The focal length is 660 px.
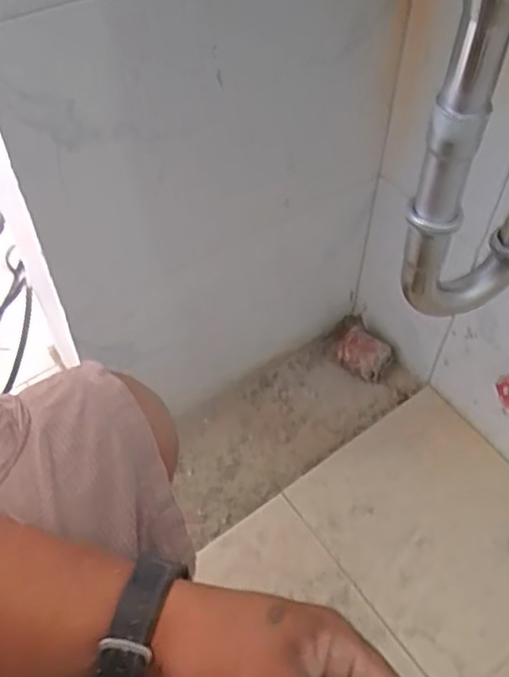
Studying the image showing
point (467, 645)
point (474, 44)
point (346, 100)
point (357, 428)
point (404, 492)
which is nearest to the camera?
point (474, 44)

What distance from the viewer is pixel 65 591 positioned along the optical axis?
0.324 m

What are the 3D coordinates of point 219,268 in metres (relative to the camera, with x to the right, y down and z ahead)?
(-0.039, -0.079, 0.744)

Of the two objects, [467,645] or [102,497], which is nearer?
[102,497]

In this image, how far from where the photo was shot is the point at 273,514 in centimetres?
82.0

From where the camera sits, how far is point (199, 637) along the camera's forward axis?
12.45 inches

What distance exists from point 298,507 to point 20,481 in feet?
1.604

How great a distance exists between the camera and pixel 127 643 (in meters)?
0.317

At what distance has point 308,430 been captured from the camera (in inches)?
36.26

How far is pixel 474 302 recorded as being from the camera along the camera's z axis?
573 millimetres

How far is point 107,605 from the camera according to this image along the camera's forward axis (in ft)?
1.069

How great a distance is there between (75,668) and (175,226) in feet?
1.408

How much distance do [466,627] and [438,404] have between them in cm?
28.6

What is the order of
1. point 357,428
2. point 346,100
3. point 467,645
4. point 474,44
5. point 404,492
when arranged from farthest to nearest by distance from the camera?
1. point 357,428
2. point 404,492
3. point 467,645
4. point 346,100
5. point 474,44

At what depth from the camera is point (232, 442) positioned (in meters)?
0.915

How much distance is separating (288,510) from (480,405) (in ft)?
0.963

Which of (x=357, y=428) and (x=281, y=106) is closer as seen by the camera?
(x=281, y=106)

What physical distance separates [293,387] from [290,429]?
64 mm

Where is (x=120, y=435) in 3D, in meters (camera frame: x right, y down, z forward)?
(-0.081, 0.059, 0.410)

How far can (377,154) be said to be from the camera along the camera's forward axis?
771mm

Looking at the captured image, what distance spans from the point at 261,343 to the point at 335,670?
2.017 ft

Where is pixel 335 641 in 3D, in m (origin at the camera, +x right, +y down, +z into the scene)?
(0.040, 0.147, 0.328)

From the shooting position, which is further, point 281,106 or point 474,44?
point 281,106
